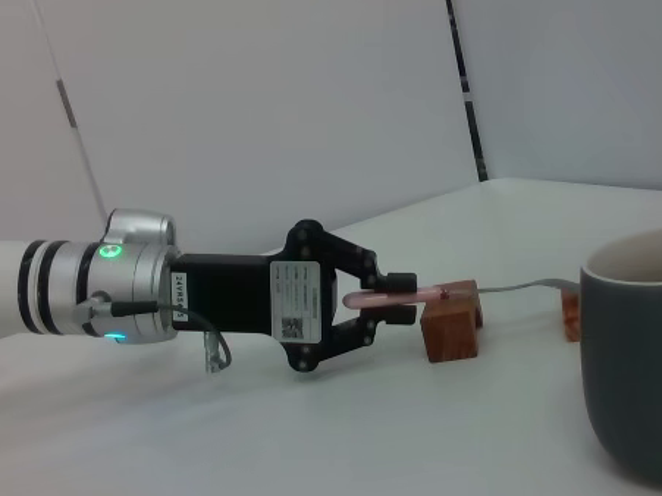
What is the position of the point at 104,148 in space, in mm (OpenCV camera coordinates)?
(-212, -93, 862)

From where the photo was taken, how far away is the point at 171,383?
1.955 ft

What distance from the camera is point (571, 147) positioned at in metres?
0.870

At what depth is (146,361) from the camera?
25.79 inches

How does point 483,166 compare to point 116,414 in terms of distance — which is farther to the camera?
point 483,166

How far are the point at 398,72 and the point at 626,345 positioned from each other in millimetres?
658

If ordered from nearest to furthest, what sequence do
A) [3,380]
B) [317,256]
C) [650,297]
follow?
[650,297]
[317,256]
[3,380]

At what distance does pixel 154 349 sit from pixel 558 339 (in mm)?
315

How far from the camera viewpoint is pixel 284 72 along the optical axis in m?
0.906

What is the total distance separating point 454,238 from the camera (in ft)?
2.602

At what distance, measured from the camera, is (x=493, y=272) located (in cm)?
66.8

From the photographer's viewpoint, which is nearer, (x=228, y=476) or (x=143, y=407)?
(x=228, y=476)

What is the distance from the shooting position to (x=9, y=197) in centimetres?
84.1

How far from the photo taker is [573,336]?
1.638 ft

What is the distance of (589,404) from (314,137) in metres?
0.606

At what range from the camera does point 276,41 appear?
2.950 ft

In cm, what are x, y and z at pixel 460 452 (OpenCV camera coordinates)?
(6.0, 9.5, 40.8)

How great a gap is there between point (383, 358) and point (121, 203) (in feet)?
1.374

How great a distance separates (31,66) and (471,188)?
0.460 m

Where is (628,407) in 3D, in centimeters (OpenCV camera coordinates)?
(11.4, 6.1, 33.4)

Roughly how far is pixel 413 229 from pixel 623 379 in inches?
21.00

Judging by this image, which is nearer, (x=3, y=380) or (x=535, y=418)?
(x=535, y=418)

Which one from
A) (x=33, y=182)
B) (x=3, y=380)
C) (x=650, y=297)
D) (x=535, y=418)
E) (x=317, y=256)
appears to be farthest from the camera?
(x=33, y=182)
